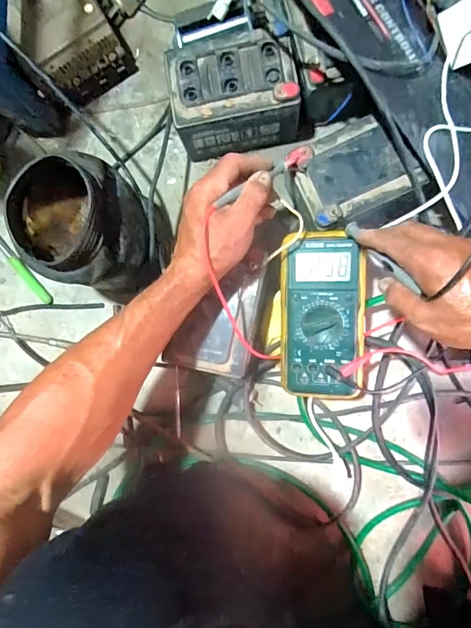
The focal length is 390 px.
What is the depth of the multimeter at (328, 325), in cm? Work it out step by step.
Opposite edges: (323, 231), (323, 399)
Real size ≈ 18.9 cm
Size in the image = 399 − 231 = 168 px
Distance from the camera = focal length × real size ÷ size in the image = 390 × 18.9 ÷ 168 = 43.9 cm
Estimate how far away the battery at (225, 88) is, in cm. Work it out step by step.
Opposite edges: (170, 103), (297, 77)
Real size ≈ 16.7 cm
Size in the image = √((297 − 170)² + (103 − 77)²) = 130 px
Distance from the camera = focal length × real size ÷ size in the image = 390 × 16.7 ÷ 130 = 50.1 cm
